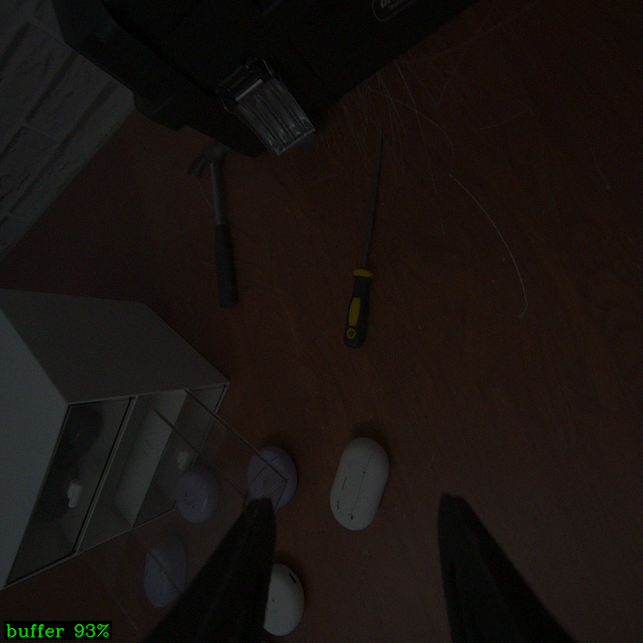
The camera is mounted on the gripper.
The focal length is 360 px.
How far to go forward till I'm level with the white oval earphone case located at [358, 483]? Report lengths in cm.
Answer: 13 cm
